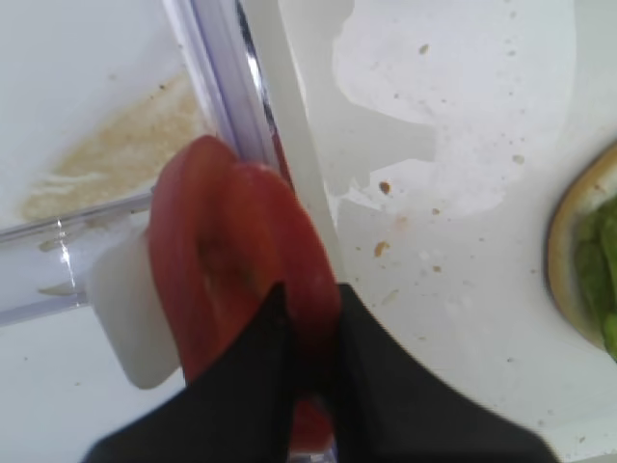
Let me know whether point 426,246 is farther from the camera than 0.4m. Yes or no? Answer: no
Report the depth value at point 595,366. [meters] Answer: 0.194
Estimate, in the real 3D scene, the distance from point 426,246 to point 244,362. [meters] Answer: 0.106
